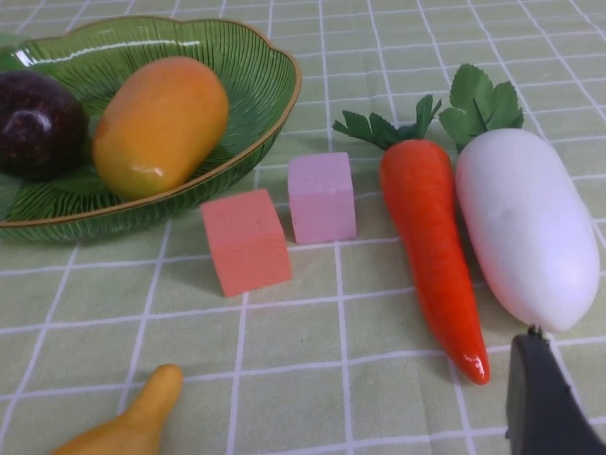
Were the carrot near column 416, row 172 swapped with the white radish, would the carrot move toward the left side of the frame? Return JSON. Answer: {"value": "no"}
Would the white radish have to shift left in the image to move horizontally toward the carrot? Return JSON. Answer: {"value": "yes"}
